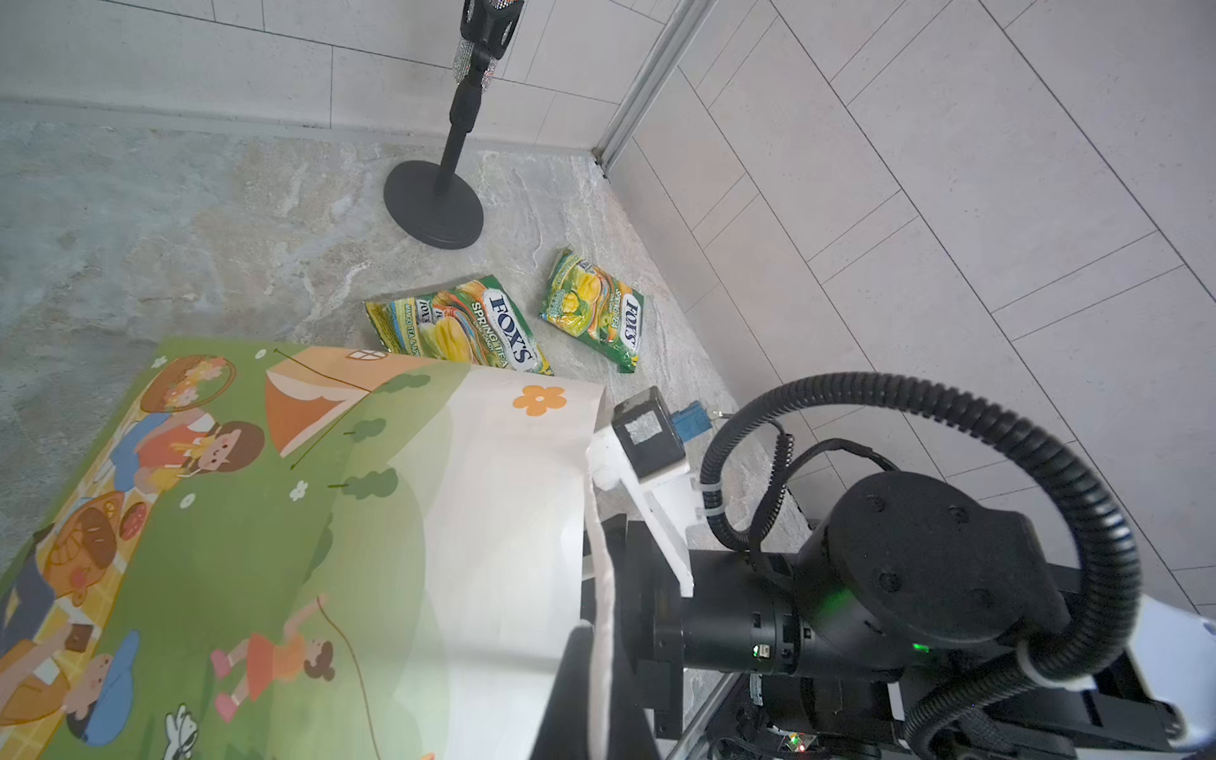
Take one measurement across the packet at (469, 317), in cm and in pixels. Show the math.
Real size ≈ 16.6 cm
Edges: (365, 302), (528, 326)
Size in pixels = √((528 − 365)² + (326 − 302)²) = 165 px
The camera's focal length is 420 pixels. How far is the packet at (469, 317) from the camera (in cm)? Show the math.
Distance from the camera = focal length × real size / size in pixels = 420 × 16.6 / 165 = 42.3 cm
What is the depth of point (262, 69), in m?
0.418
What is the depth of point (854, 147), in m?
0.542
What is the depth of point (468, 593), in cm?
14.6
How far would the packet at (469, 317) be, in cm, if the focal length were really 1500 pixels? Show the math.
Distance from the camera = focal length × real size / size in pixels = 1500 × 16.6 / 165 = 150.9 cm
